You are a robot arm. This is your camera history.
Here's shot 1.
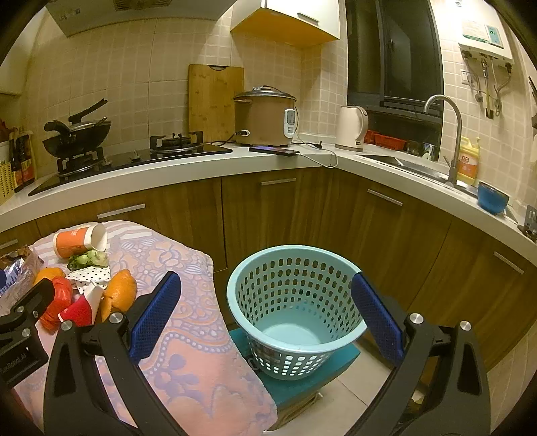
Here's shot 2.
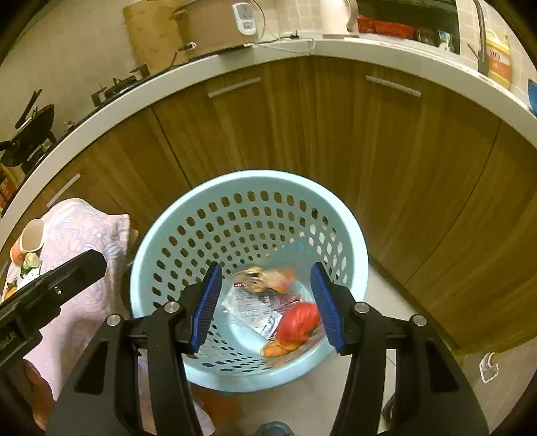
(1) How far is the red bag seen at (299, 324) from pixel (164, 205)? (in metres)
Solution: distance from the red bag seen at (299, 324) to pixel (164, 205) is roughly 0.453 m
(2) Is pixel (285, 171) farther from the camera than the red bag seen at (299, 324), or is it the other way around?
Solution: Measured from the camera, the farther of pixel (285, 171) and the red bag seen at (299, 324) is pixel (285, 171).
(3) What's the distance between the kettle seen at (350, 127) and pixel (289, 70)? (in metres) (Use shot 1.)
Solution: Straight-line distance, the kettle seen at (350, 127) to pixel (289, 70): 0.600 m.
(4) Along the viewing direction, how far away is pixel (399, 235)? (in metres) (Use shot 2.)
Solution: From where the picture was taken, pixel (399, 235) is about 0.550 m away.
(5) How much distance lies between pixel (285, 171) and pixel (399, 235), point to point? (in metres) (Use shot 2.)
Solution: Pixel (285, 171) and pixel (399, 235) are 0.435 m apart.
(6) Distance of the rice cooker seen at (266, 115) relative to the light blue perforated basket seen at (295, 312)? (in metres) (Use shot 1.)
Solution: The segment joining the light blue perforated basket seen at (295, 312) and the rice cooker seen at (266, 115) has a length of 0.688 m.
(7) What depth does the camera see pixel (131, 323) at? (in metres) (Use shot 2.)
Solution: The distance between the lens and pixel (131, 323) is 0.066 m.
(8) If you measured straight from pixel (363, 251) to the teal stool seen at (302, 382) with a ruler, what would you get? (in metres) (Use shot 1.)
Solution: The 3D distance between pixel (363, 251) and the teal stool seen at (302, 382) comes to 0.527 m.
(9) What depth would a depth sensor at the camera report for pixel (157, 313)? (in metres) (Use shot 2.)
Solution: From where the picture was taken, pixel (157, 313) is about 0.068 m away.
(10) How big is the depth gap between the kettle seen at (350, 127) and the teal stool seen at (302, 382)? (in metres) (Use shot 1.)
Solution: Relative to the camera, the kettle seen at (350, 127) is deeper than the teal stool seen at (302, 382) by 0.535 m.
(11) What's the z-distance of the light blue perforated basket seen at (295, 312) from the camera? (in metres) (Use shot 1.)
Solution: Measured from the camera, the light blue perforated basket seen at (295, 312) is 0.523 m away.
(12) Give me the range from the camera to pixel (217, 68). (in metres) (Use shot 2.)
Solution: The depth of pixel (217, 68) is 0.359 m.
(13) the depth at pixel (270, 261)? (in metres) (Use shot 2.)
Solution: Along the camera's viewing axis, pixel (270, 261) is 0.405 m out.
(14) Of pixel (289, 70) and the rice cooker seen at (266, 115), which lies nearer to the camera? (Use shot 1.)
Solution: Of pixel (289, 70) and the rice cooker seen at (266, 115), nearest the camera position is the rice cooker seen at (266, 115).
